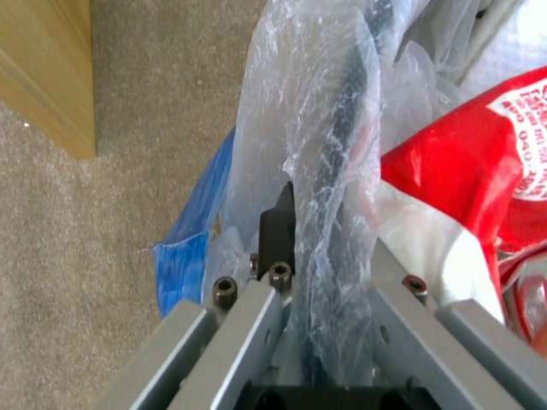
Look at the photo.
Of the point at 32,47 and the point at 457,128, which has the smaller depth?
Going with the point at 457,128.
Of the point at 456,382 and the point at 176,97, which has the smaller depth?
Going with the point at 456,382.
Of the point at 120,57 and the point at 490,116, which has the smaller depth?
Going with the point at 490,116.
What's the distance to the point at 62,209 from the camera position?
It's roughly 35.1 cm from the lens.
